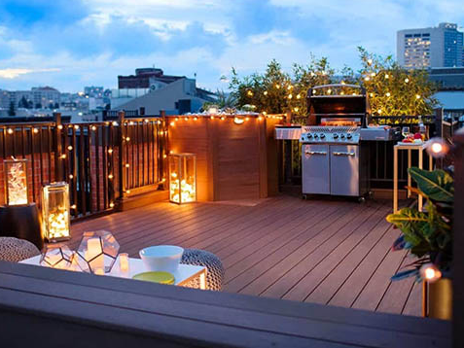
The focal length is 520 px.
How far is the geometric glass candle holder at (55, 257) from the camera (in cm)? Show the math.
Opposite edges: (40, 258), (74, 257)
True span ≈ 18.6 cm
Apparent span = sqrt((74 - 40)^2 + (258 - 257)^2) = 34 px
Distance = focal length * true span / apparent span = 520 * 18.6 / 34 = 284.5 cm
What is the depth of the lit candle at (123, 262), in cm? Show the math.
Opposite edges: (123, 253), (124, 272)
True span ≈ 10.9 cm
Apparent span = sqrt((124 - 123)^2 + (272 - 253)^2) = 19 px
Distance = focal length * true span / apparent span = 520 * 10.9 / 19 = 298.3 cm
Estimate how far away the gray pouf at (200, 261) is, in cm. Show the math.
Opposite edges: (184, 248), (222, 287)
True span ≈ 33.1 cm
Apparent span = sqrt((222 - 184)^2 + (287 - 248)^2) = 54 px
Distance = focal length * true span / apparent span = 520 * 33.1 / 54 = 318.7 cm
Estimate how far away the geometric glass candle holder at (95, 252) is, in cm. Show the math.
Opposite edges: (98, 230), (98, 274)
True span ≈ 24.3 cm
Apparent span = 274 - 230 = 44 px
Distance = focal length * true span / apparent span = 520 * 24.3 / 44 = 287.2 cm
